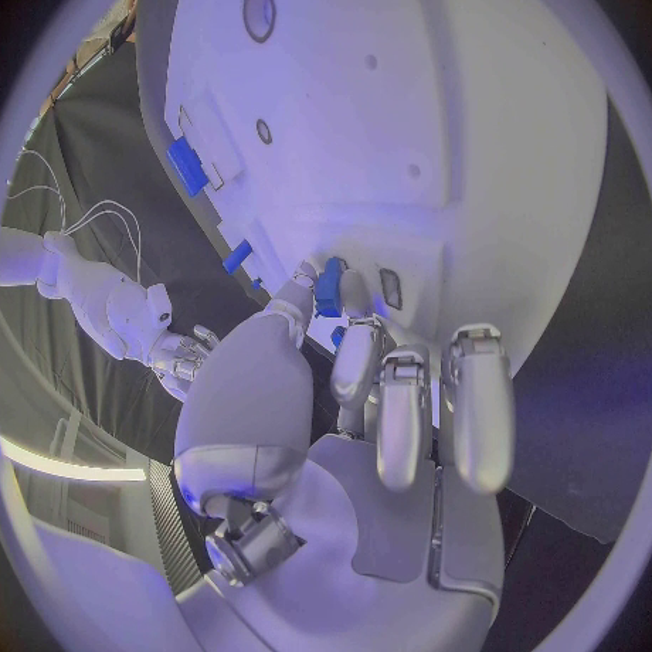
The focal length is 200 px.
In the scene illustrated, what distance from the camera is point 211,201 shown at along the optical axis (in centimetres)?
26.4

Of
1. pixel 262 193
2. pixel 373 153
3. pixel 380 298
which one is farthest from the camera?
pixel 262 193

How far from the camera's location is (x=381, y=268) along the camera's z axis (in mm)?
100

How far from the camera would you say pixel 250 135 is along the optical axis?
10.1 cm

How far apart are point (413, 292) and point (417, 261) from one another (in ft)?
0.056

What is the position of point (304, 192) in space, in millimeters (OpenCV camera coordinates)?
(-13, -63, 102)

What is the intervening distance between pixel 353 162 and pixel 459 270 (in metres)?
0.059

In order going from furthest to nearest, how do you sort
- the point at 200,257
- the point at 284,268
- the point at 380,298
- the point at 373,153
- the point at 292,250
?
the point at 200,257 → the point at 284,268 → the point at 292,250 → the point at 380,298 → the point at 373,153

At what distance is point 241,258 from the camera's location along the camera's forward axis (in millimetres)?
216

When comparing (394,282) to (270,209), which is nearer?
(394,282)

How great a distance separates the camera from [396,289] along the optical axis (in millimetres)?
102

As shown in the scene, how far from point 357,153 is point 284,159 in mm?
51

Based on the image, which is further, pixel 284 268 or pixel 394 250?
pixel 284 268

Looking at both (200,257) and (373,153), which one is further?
(200,257)

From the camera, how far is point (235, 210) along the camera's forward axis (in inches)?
8.52

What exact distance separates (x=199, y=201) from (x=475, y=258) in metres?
0.479

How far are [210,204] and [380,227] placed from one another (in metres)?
0.338

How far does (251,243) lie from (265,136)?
0.433 ft

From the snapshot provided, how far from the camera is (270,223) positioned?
0.176 m

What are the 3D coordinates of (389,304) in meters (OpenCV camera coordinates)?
(0.039, -0.011, 0.115)

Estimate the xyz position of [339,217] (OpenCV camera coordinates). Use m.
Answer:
(0.008, -0.051, 0.106)

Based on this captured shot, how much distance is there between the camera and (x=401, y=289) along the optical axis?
9.9 centimetres

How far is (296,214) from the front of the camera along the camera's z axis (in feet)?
0.445
